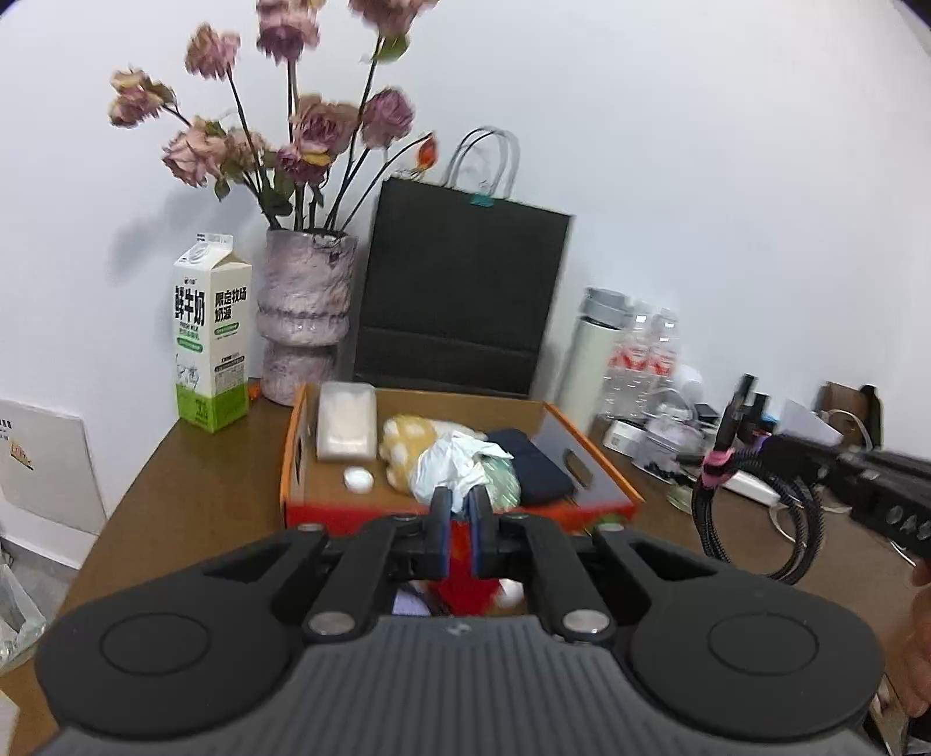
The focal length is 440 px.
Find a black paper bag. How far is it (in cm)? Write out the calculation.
Position in the image: (460, 297)
Opposite edges: (364, 277), (549, 314)
Span in pixels = √((549 − 364)² + (314 − 277)²) = 189 px
Actual span ≈ 24.8 cm
Distance = focal length × actual span ÷ span in pixels = 440 × 24.8 ÷ 189 = 57.7 cm
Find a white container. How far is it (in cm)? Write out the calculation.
Position in the image: (347, 422)
Opposite edges: (345, 461), (349, 382)
Span in pixels = √((349 − 345)² + (461 − 382)²) = 79 px
Actual span ≈ 8.7 cm
Distance = focal length × actual span ÷ span in pixels = 440 × 8.7 ÷ 79 = 48.5 cm
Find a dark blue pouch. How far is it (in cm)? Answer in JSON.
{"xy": [533, 466], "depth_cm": 48.8}
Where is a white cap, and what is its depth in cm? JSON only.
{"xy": [358, 480], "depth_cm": 43.3}
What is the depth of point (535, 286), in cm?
55.7
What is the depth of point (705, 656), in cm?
4.6
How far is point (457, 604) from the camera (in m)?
0.30
